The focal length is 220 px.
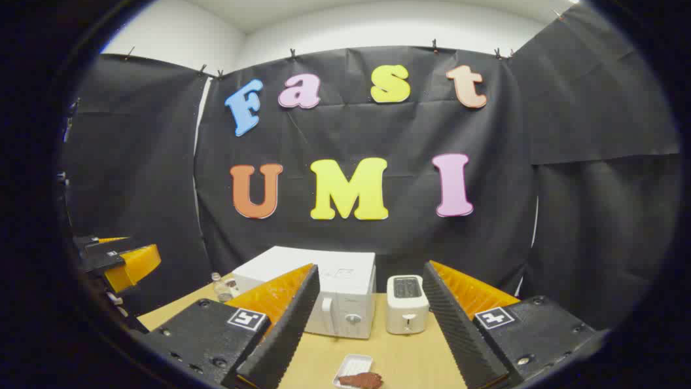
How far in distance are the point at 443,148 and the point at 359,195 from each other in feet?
1.54

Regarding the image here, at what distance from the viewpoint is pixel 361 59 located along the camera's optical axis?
36.54 inches

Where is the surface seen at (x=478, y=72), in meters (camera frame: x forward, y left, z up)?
(0.775, -0.703, 0.744)

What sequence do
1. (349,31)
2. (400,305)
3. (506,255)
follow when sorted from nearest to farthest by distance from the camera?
(400,305) → (506,255) → (349,31)

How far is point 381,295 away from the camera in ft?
2.64

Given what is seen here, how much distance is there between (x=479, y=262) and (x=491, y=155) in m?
0.60

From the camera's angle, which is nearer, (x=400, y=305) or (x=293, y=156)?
(x=400, y=305)

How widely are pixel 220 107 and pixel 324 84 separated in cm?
71.4

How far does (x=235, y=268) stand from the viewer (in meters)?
1.09

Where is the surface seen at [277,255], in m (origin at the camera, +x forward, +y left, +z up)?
(0.739, 0.261, -0.260)

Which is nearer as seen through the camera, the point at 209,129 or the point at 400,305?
the point at 400,305

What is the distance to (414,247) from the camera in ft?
3.00

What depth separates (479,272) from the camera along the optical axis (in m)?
0.84

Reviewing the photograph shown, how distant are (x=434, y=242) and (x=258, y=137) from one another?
1095 millimetres

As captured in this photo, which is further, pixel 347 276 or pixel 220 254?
pixel 220 254

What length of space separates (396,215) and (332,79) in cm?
86.5

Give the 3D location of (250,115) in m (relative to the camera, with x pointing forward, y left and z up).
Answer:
(1.038, 0.551, 0.499)

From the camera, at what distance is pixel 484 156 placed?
80.3 cm

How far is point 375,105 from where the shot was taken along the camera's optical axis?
0.93 meters

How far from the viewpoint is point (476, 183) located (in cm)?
83.1

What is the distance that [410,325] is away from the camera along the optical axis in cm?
50.0

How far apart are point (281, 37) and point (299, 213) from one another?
1458mm

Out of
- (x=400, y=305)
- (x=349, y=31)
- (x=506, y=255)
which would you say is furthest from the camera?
(x=349, y=31)
